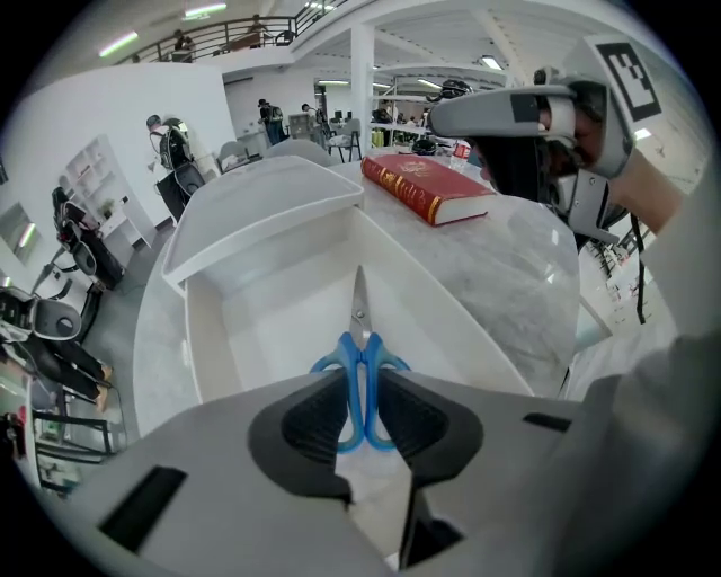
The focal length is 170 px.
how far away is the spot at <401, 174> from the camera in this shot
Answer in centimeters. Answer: approximately 29.1 cm
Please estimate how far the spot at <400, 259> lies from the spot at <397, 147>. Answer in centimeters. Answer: approximately 312.3 cm
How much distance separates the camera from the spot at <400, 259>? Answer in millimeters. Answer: approximately 136 mm
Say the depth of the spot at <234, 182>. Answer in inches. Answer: approximately 8.0 in
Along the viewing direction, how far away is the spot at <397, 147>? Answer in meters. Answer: approximately 2.234 m
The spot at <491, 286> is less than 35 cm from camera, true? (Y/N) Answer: Y
